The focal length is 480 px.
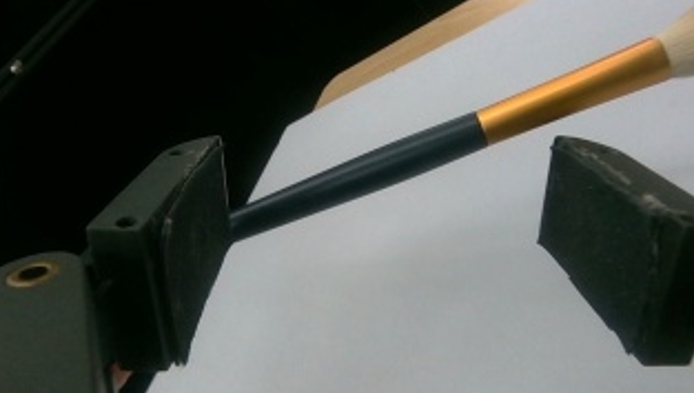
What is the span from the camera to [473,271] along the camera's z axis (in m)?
0.262

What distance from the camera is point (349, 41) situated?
1511 mm

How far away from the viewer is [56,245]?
3.582 ft

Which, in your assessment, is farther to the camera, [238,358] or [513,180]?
[238,358]

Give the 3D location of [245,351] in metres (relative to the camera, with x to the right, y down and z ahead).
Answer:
(-0.081, 0.123, 0.386)

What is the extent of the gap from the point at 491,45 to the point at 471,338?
24.4 centimetres

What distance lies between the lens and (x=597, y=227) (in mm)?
86

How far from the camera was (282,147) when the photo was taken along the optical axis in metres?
0.594

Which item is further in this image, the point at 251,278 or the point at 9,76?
the point at 9,76

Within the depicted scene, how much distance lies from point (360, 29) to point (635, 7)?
128.5 centimetres

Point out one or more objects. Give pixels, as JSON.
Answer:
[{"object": "make-up brush", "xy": [557, 85]}]

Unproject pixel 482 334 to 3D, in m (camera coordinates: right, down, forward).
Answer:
(0.066, 0.067, 0.235)

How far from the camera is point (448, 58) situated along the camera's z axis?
16.48 inches

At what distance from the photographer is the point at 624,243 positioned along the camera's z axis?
7.9 cm

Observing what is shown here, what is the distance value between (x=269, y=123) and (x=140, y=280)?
4.646 feet

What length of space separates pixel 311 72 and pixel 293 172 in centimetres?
106.2

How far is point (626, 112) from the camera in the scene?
0.246m

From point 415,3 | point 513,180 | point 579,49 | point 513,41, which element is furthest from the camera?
point 415,3
